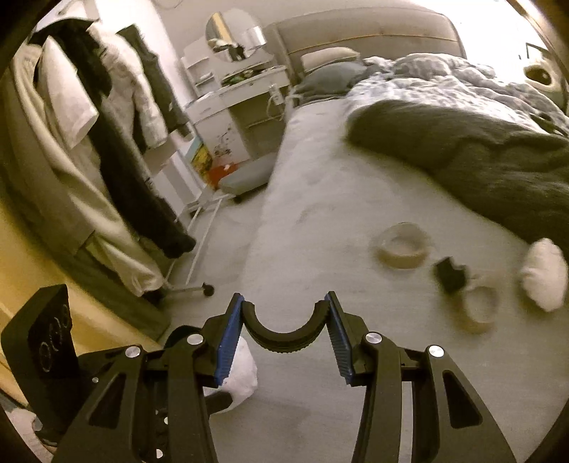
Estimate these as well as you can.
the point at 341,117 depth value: 56.2 centimeters.
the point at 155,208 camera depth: 52.0 centimeters.
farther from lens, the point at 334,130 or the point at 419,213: The point at 334,130.
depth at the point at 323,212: 29.0 centimeters.
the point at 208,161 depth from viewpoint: 151.3 centimeters.
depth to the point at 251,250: 30.5 centimeters.
